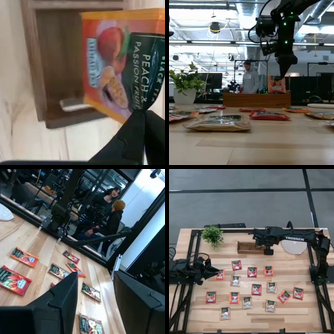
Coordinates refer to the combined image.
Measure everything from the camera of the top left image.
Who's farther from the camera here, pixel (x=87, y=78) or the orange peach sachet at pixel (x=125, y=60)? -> Of pixel (x=87, y=78) and the orange peach sachet at pixel (x=125, y=60), the more remote from the camera is pixel (x=87, y=78).
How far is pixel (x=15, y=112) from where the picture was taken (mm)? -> Pixel (x=15, y=112) has a depth from the camera of 208 millimetres.
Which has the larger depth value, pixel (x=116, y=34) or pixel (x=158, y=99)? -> Between pixel (x=116, y=34) and pixel (x=158, y=99), the object deeper in the scene is pixel (x=158, y=99).
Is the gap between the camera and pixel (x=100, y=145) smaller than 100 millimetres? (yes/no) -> no
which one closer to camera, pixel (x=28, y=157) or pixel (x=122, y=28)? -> Measured from the camera, the closer of pixel (x=28, y=157) and pixel (x=122, y=28) is pixel (x=122, y=28).
